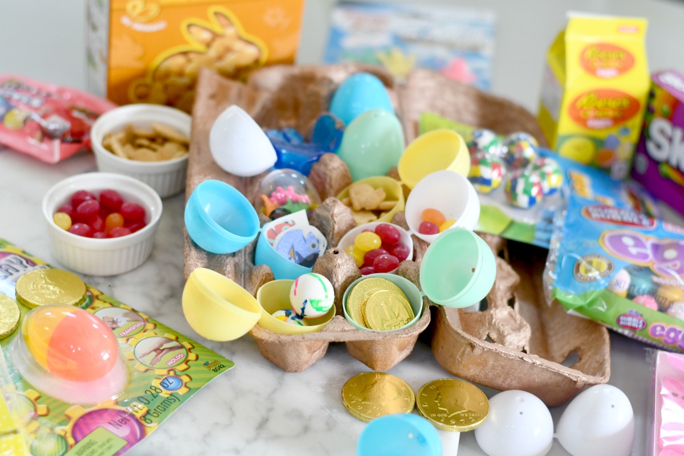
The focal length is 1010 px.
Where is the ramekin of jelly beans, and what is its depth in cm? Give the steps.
Location: (101, 223)
Edge pixels: (47, 222), (157, 223)
Size in the image = √((157 − 47)² + (223 − 222)²) = 110 px
Physical size ≈ 7.1 cm
Depth = focal length × physical size ÷ size in the image = 1010 × 7.1 ÷ 110 = 65.2 cm
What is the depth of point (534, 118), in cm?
80.5
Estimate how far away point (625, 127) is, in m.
0.778
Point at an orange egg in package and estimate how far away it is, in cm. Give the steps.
Location: (69, 355)
Edge pixels: (21, 325), (123, 387)
Size in the image = √((123 − 21)² + (387 − 325)²) = 119 px
Physical size ≈ 6.6 cm
Depth = focal length × physical size ÷ size in the image = 1010 × 6.6 ÷ 119 = 56.0 cm
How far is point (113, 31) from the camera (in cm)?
72.1
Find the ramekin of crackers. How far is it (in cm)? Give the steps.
Location: (144, 145)
Edge pixels: (93, 124), (187, 161)
Size in the image = √((187 − 93)² + (161 − 124)²) = 101 px
Physical size ≈ 7.2 cm
Depth = focal length × physical size ÷ size in the image = 1010 × 7.2 ÷ 101 = 72.0 cm
